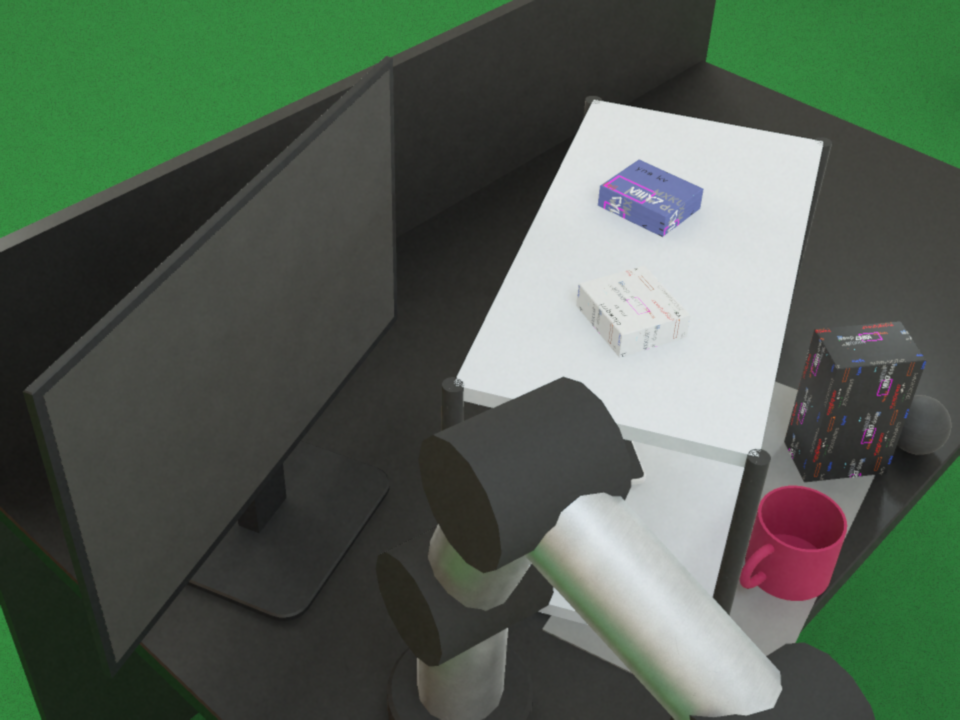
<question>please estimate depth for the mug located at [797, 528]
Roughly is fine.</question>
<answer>4 ft</answer>
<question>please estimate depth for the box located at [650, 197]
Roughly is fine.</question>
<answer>4 ft</answer>
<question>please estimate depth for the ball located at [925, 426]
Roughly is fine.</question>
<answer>5 ft</answer>
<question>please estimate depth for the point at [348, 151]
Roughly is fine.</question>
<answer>4 ft</answer>
